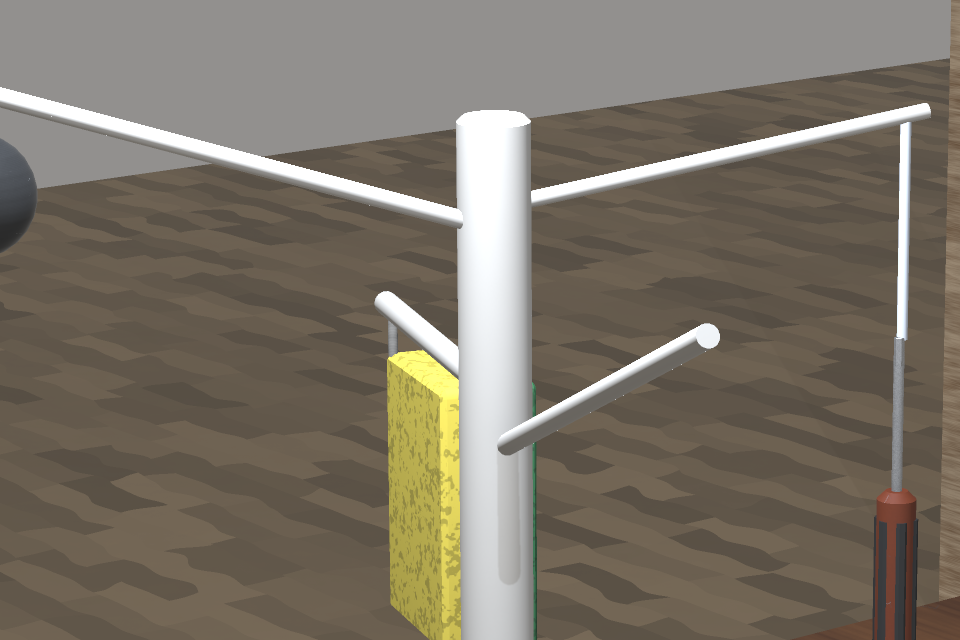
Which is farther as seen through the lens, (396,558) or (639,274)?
(639,274)

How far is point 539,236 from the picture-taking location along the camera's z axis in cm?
535.6

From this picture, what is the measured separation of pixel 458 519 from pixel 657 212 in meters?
4.204

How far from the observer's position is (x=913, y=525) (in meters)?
1.319

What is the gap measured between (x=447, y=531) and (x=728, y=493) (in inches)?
108.29

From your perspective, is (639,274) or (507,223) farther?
(639,274)

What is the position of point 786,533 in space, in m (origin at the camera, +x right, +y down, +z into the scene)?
(0.318, 0.221, 3.909)

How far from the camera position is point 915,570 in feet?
4.342

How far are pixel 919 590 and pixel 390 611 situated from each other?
1.714 feet

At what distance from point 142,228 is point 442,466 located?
414.5 cm

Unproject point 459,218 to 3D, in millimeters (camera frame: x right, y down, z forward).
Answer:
(-7, -33, 1241)

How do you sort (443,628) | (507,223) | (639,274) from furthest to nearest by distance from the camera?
(639,274)
(443,628)
(507,223)

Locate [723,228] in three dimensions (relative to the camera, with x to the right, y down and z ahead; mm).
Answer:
(348, -131, 5399)

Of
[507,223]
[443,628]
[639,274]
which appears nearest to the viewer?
[507,223]

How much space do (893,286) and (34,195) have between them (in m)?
3.902

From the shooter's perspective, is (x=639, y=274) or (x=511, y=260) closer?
(x=511, y=260)

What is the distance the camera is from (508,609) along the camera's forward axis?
1268mm

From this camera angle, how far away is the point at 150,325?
15.888ft

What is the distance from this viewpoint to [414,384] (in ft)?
4.395

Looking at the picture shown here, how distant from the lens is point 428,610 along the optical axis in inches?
53.00

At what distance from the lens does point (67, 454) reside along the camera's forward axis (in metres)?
4.235

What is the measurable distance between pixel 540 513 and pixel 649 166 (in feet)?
8.985

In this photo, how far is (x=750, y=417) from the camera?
14.331 feet
